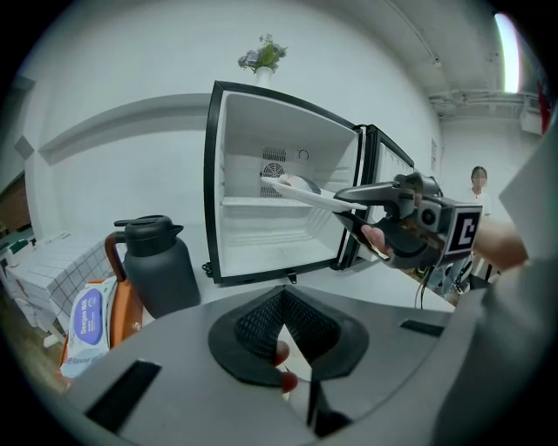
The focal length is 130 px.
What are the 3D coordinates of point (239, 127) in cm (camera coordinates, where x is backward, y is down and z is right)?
(-34.1, -28.6, -12.5)

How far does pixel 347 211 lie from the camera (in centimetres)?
16.6

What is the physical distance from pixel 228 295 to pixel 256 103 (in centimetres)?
47.0

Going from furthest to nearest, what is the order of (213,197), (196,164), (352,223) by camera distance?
(196,164), (213,197), (352,223)

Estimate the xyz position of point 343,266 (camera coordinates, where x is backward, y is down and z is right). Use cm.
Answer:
(-42.2, 15.9, 22.1)

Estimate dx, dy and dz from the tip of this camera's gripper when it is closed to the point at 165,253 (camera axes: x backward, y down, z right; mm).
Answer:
(-72, 3, -208)

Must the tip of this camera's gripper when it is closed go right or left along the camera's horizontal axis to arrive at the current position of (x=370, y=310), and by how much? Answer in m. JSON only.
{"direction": "right", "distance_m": 0.045}

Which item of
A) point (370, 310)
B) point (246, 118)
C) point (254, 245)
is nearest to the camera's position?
point (370, 310)

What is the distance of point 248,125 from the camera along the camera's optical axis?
1.079 ft

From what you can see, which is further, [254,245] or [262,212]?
[262,212]

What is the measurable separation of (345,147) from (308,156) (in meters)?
0.17

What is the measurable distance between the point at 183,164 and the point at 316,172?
74.4 centimetres

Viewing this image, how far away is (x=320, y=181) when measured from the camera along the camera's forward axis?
0.49 meters

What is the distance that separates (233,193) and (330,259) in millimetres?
417

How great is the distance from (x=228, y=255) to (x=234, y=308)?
33.8cm

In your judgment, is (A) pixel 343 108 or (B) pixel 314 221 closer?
(B) pixel 314 221

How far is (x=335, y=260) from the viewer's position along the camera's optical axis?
1.473ft

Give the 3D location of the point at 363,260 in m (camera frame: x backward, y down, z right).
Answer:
(-0.437, 0.148, 0.309)

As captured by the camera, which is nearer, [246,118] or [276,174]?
[246,118]

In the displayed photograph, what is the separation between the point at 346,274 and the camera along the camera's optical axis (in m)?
0.42

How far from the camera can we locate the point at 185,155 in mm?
631

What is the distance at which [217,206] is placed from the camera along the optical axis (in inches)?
10.00

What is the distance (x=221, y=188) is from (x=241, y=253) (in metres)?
0.21

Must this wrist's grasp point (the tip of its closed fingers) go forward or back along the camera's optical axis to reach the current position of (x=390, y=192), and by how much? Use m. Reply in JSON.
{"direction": "forward", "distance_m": 0.030}

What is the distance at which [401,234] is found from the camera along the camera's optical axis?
12.5 cm

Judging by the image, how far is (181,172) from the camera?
2.135 ft

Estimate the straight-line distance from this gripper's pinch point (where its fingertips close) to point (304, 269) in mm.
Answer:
319
